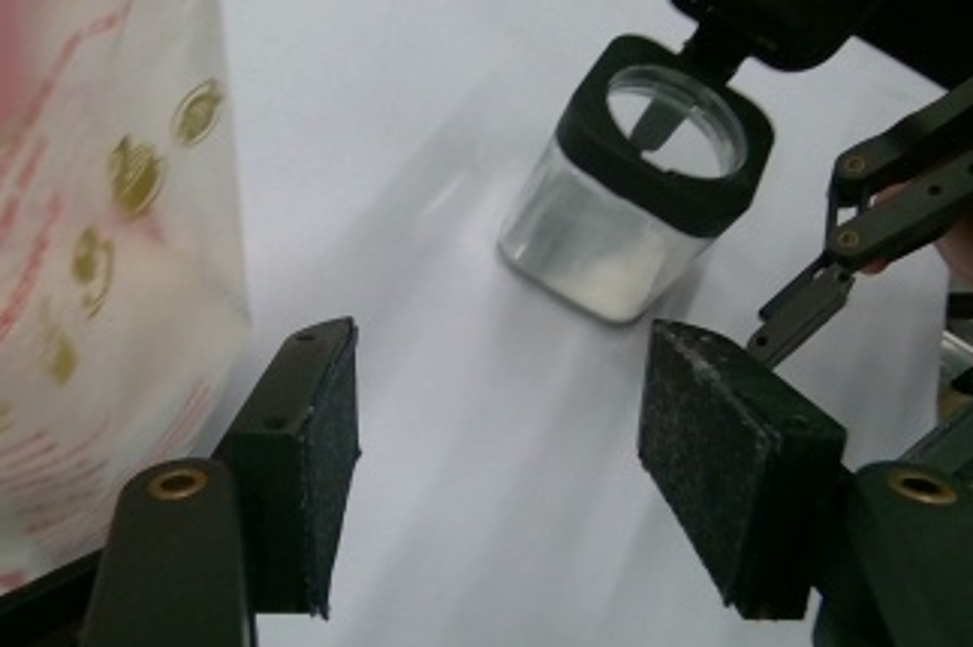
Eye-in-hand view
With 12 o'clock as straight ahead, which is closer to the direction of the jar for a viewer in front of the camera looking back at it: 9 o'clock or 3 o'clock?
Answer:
9 o'clock
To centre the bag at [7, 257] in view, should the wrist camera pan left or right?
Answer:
left
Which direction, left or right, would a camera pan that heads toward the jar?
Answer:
right
